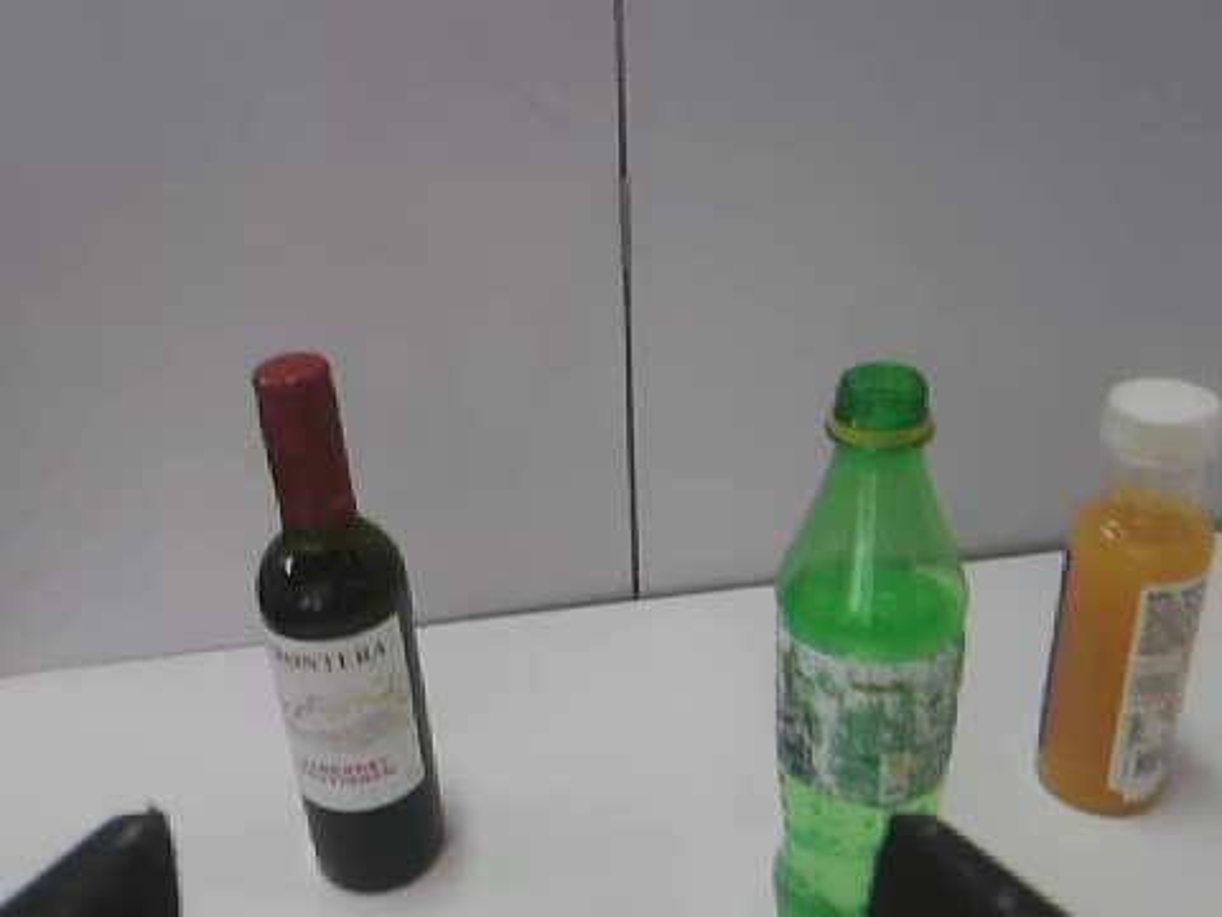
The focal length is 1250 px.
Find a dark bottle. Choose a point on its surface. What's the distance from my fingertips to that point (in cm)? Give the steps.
Where the fingertips would meet: at (519, 914), depth ≈ 12.0 cm
Dark bottle: at (332, 587), depth ≈ 48.5 cm
Ahead = object depth − fingertip depth = 48.5 − 12.0 = 36.5 cm
Right of the fingertips ≈ -6.6 cm
Down from the fingertips ≈ -2.8 cm
Distance = √(ahead² + right² + down²) = √(36.5² + (-6.6)² + (-2.8)²) = 37.2 cm
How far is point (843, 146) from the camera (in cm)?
61.4
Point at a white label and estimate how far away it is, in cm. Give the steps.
Location: (344, 689)
Edge pixels: (286, 727), (414, 704)
Size in the image = √((414 − 286)² + (727 − 704)²) = 130 px
True size ≈ 5.3 cm
Distance = focal length × true size / size in the image = 1250 × 5.3 / 130 = 51.0 cm
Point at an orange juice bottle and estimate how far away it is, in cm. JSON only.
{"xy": [1141, 541], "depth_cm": 49.2}
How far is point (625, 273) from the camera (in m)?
0.638
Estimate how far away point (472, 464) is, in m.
0.688
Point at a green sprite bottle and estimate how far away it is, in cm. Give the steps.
Location: (871, 584)
Edge pixels: (776, 674), (957, 675)
Size in the image = √((957 − 776)² + (675 − 674)²) = 181 px
True size ≈ 5.8 cm
Distance = focal length × true size / size in the image = 1250 × 5.8 / 181 = 40.1 cm
